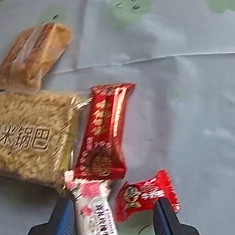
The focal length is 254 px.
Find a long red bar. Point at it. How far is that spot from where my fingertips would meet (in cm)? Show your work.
Where the fingertips would meet: pixel (114, 206), depth ≈ 12.9 cm
Long red bar: pixel (104, 133), depth ≈ 17.5 cm
Ahead = object depth − fingertip depth = 17.5 − 12.9 = 4.6 cm
Right of the fingertips ≈ -0.7 cm
Down from the fingertips ≈ -3.8 cm
Distance = √(ahead² + right² + down²) = √(4.6² + (-0.7)² + (-3.8)²) = 6.0 cm
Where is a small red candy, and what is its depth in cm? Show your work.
Position in the image: (146, 195)
Opposite edges: (116, 200), (174, 189)
Span in the image = √((174 − 116)² + (200 − 189)²) = 59 px
Actual span ≈ 3.8 cm
Depth = focal length × actual span / span in the image = 254 × 3.8 / 59 = 16.4 cm
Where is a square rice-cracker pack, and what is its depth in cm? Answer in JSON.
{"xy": [26, 137], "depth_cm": 19.1}
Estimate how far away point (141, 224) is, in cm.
16.1
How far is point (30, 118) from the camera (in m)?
0.196
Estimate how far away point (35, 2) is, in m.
0.288
